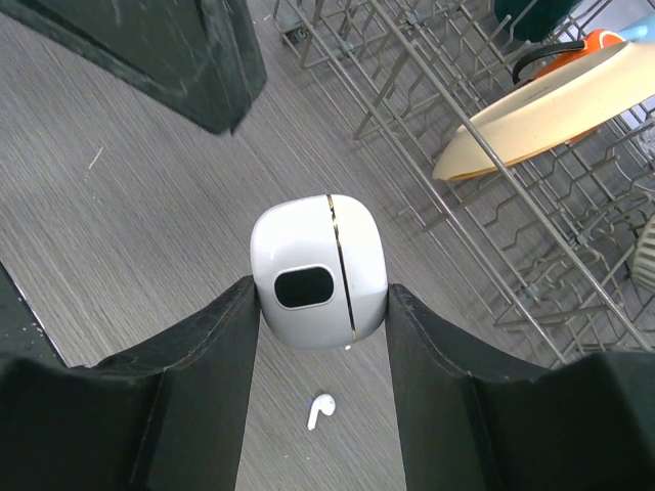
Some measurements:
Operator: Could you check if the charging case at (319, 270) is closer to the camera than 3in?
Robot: no
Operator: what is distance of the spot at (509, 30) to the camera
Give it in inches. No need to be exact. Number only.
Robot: 20
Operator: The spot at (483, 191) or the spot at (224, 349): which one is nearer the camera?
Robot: spot at (224, 349)
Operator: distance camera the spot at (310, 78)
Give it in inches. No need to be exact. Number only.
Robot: 17
